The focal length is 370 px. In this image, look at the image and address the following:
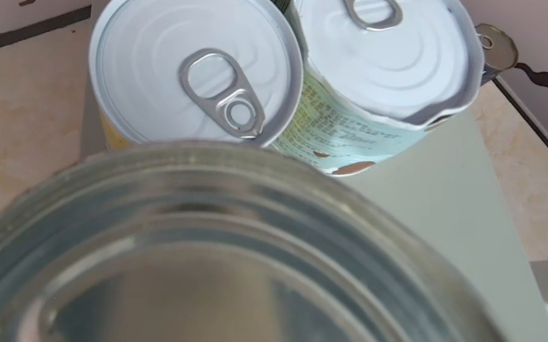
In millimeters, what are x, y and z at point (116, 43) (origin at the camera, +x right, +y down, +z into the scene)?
(-54, -41, 116)

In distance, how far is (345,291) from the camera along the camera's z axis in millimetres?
86

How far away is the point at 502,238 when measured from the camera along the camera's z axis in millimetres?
216

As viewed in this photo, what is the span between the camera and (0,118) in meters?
0.457

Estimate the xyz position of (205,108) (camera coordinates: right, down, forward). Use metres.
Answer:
(-0.023, -0.020, 0.121)

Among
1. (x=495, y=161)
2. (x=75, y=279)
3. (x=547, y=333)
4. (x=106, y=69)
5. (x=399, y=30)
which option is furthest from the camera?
(x=495, y=161)

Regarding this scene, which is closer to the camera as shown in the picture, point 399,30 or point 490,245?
point 399,30

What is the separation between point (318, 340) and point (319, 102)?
8.4 cm

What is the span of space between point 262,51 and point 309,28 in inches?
0.91

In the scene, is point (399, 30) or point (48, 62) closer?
point (399, 30)

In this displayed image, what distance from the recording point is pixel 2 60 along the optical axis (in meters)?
0.475

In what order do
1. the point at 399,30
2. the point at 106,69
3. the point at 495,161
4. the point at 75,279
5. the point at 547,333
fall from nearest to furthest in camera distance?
the point at 75,279 < the point at 106,69 < the point at 399,30 < the point at 547,333 < the point at 495,161

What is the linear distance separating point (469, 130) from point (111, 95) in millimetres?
193

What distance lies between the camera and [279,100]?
0.131 meters

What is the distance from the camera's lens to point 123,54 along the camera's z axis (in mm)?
116

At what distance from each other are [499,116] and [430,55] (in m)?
0.642

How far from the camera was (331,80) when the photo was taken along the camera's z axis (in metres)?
0.140

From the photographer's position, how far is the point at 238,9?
13.5 cm

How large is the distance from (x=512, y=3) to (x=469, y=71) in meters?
0.698

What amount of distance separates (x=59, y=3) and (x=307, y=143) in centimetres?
55.9

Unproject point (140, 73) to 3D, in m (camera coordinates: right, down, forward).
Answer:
(-0.044, -0.030, 0.117)

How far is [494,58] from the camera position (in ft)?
1.981

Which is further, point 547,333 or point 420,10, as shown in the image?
point 547,333
